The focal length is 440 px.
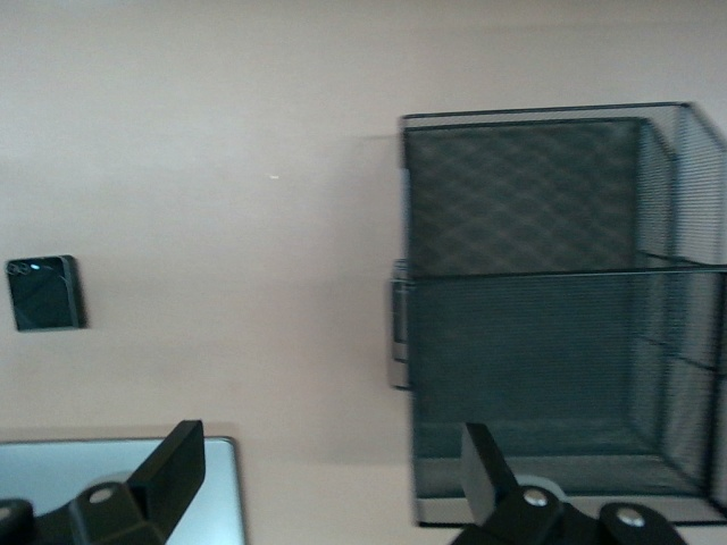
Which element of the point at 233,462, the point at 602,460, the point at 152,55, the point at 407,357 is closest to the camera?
the point at 407,357

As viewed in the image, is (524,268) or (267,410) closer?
(524,268)

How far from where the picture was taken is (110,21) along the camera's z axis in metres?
0.453

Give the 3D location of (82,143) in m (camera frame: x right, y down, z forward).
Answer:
(-0.308, -0.142, 0.472)

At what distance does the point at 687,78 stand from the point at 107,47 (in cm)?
59.1

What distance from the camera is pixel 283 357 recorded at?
0.492 metres

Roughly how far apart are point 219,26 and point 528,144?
0.339m

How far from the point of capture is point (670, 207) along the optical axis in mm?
397

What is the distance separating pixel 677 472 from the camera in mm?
389

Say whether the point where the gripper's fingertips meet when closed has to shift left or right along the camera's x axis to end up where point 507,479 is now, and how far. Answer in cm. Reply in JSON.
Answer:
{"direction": "right", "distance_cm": 4.8}

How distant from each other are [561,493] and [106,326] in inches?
19.56

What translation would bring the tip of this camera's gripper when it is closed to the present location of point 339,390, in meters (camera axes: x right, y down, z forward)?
(-0.020, 0.070, 0.330)

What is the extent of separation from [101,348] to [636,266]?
0.598m

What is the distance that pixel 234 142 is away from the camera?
463 millimetres

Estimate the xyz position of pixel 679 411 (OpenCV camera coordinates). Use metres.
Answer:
(0.280, 0.123, 0.389)

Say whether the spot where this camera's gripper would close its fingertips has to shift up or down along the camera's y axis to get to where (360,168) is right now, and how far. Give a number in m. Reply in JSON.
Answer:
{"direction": "up", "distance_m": 0.170}

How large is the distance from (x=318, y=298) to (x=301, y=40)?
26.7 centimetres

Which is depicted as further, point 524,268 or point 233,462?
point 233,462

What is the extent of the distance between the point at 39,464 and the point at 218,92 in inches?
19.20

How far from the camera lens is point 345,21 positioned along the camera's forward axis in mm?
440

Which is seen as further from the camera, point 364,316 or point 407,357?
point 364,316

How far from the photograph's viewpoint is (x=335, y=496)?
1.681ft

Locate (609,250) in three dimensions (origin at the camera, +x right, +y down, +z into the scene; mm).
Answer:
(253, -25, 455)

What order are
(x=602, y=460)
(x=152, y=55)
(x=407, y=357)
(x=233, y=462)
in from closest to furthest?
(x=407, y=357)
(x=602, y=460)
(x=152, y=55)
(x=233, y=462)

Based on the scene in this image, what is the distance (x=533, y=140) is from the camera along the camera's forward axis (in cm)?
44.4

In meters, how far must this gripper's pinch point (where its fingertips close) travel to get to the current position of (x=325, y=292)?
0.320

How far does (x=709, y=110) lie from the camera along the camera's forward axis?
0.432m
